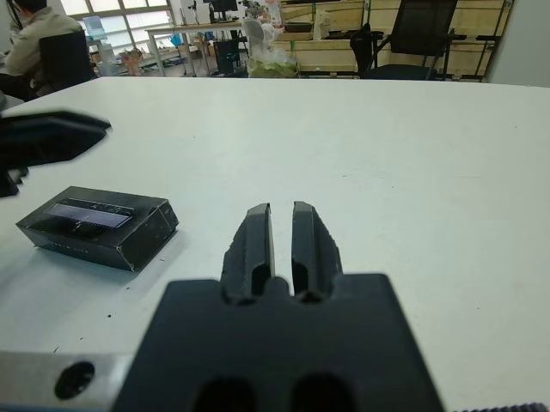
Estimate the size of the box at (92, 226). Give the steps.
Actual size: about 12.0 cm
Endpoints: (25, 217), (169, 237)
Apparent size = sqrt((169 - 25)^2 + (237 - 217)^2) = 145 px
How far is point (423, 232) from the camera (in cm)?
19.4
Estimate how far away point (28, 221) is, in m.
0.201
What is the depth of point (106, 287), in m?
0.174
